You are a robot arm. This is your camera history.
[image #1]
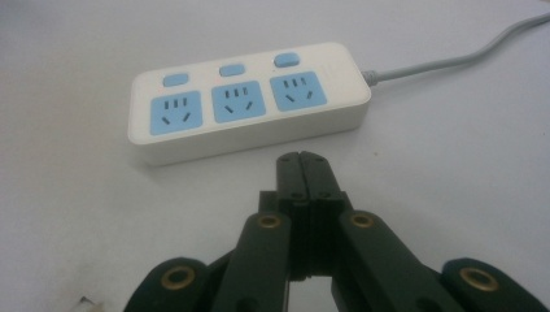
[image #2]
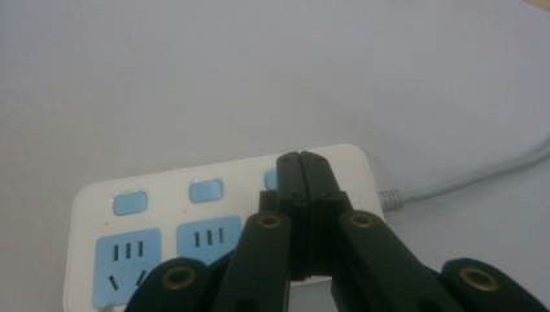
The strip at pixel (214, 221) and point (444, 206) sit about 14.4 cm from each other.
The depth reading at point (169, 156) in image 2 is 19.6 cm.
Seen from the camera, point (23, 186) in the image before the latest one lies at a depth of 19.5 cm.
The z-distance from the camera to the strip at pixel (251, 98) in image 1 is 19.4 cm.
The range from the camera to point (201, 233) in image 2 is 14.7 cm.
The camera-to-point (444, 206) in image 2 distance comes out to 18.0 cm.
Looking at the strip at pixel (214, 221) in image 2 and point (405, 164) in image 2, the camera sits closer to the strip at pixel (214, 221) in image 2.
